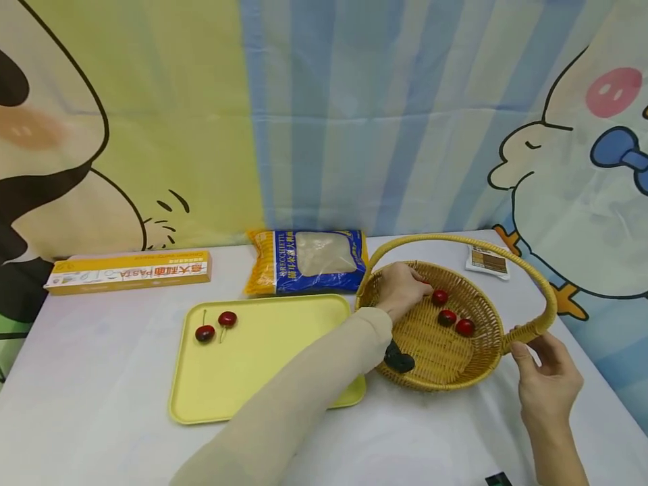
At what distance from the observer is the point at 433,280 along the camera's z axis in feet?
2.03

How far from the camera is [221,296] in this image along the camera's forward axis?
1.988 feet

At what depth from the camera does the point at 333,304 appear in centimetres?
61.3

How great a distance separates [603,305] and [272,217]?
26.98 inches

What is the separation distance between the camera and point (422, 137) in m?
0.59

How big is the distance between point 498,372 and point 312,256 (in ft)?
1.37

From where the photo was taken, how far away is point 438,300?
624 millimetres

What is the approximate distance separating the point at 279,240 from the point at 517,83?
0.53 meters

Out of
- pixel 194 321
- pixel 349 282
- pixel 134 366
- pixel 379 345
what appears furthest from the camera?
pixel 349 282

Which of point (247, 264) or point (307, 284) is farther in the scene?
point (247, 264)

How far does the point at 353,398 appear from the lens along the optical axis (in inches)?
18.95

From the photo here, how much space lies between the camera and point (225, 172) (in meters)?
0.58

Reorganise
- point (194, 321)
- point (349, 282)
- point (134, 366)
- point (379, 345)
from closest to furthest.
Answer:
point (379, 345) < point (134, 366) < point (194, 321) < point (349, 282)

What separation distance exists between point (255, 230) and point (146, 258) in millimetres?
223

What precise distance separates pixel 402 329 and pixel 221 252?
42.1 centimetres

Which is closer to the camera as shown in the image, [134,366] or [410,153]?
[134,366]

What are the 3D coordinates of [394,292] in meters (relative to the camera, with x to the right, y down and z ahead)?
(0.108, 0.084, 0.479)

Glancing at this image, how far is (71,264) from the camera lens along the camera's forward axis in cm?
61.0

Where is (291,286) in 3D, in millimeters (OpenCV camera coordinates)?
(-63, 95, 615)

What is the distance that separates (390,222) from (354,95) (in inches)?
13.39

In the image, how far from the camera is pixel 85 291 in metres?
0.59

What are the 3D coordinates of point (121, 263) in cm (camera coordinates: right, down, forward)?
(-39.2, 4.4, 61.5)
